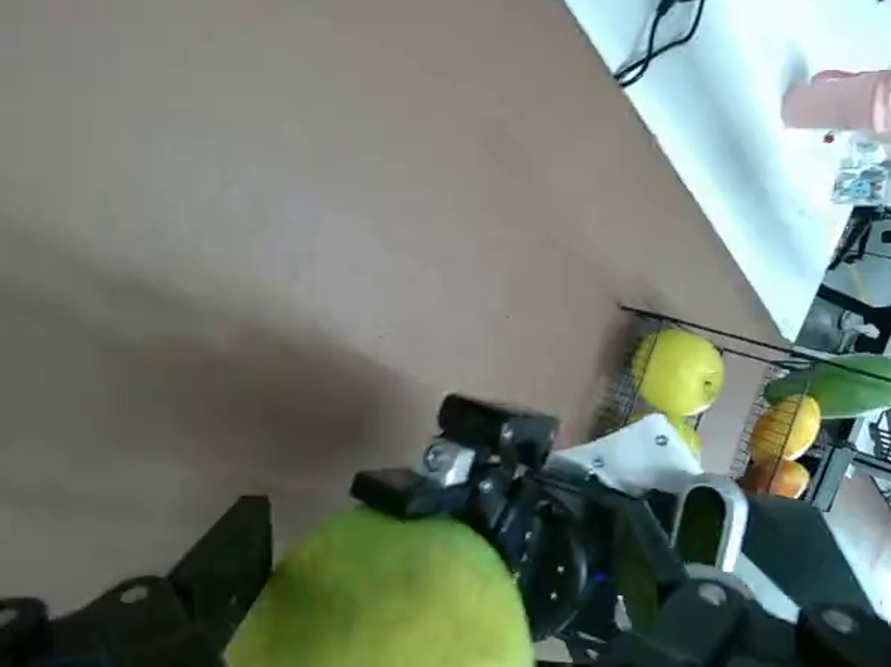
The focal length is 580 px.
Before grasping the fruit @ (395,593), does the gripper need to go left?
Yes
